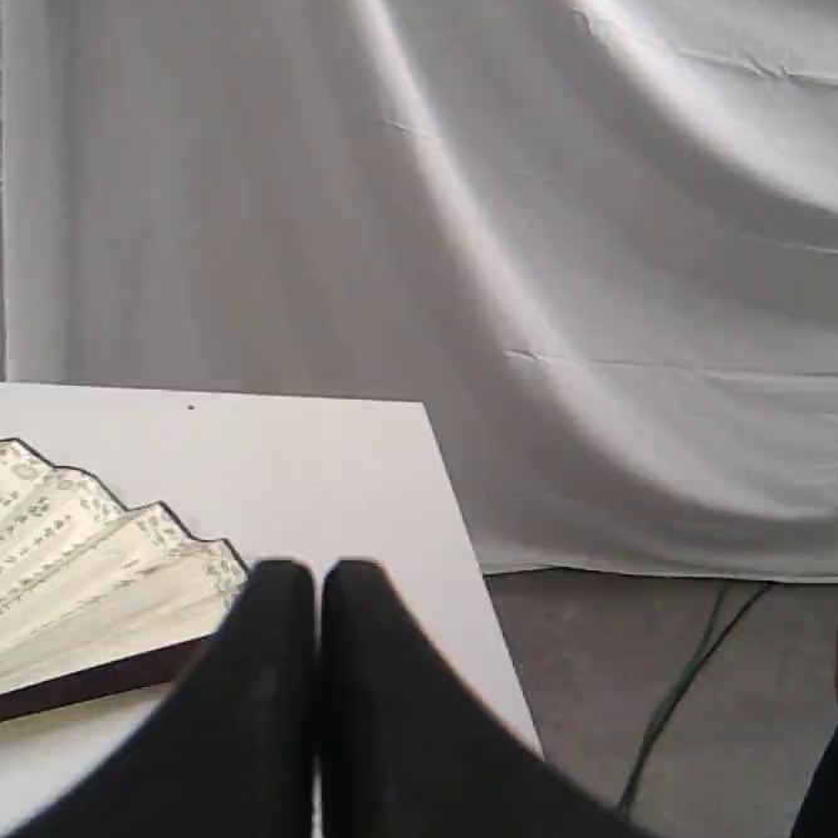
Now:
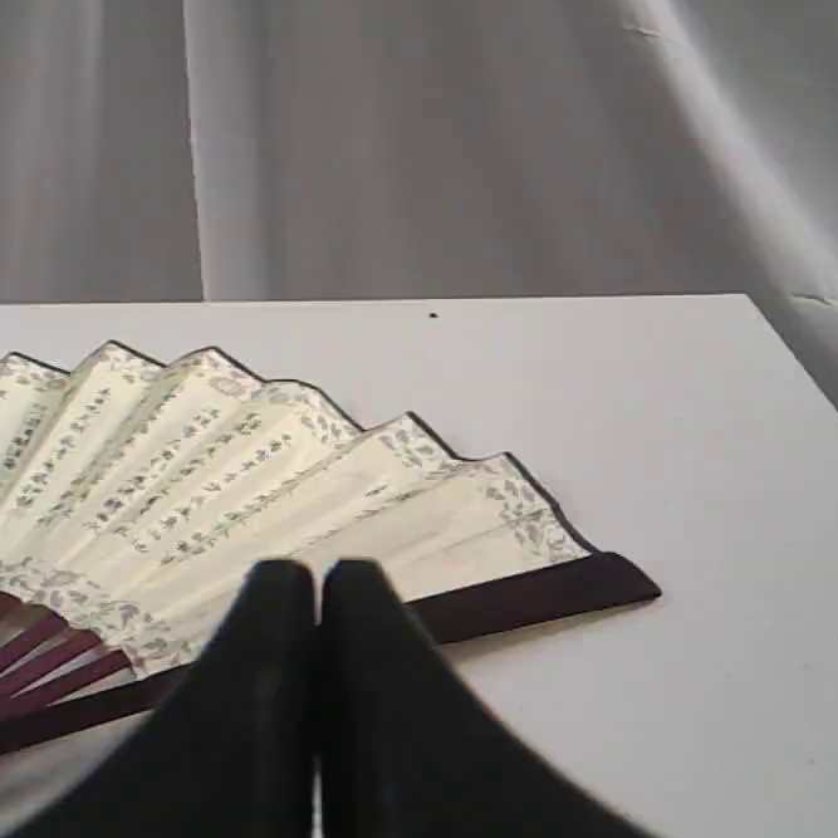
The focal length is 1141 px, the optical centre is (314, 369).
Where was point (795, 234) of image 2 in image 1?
[514, 300]
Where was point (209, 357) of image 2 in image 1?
[12, 447]
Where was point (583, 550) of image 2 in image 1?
hidden
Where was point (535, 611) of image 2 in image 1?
hidden
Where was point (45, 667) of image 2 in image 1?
out of view
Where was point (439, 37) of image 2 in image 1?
[230, 110]
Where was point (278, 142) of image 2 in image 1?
[82, 185]
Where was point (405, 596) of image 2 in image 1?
[139, 649]
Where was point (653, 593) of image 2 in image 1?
hidden
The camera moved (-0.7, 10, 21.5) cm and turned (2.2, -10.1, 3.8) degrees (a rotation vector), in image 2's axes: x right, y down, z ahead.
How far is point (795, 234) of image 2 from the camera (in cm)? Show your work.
Same point in image 1: (514, 300)
Lens distortion: small
Corrected for the turn = (514, 300) rotated by (-2.2, 10.1, -3.8) degrees = (726, 321)
Parallax in y = 321 - 234 = 87 px
Pixels from centre = 321 - 369 = -48 px
Depth = (focal length * move down - pixels from centre * move ahead) / parallax = (1141 * 10 - (-48) * 21.5) / 87 = (11410 - (-1032)) / 87 = 12442 / 87 = 143.0 cm
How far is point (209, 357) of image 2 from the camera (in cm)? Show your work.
Same point in image 1: (12, 447)
Lens distortion: small
Corrected for the turn = (12, 447) rotated by (-2.2, 10.1, -3.8) degrees = (226, 501)
Parallax in y = 501 - 357 = 144 px
Pixels from centre = 501 - 369 = 132 px
Depth = (focal length * move down - pixels from centre * move ahead) / parallax = (1141 * 10 - 132 * 21.5) / 144 = (11410 - 2838) / 144 = 8572 / 144 = 59.5 cm
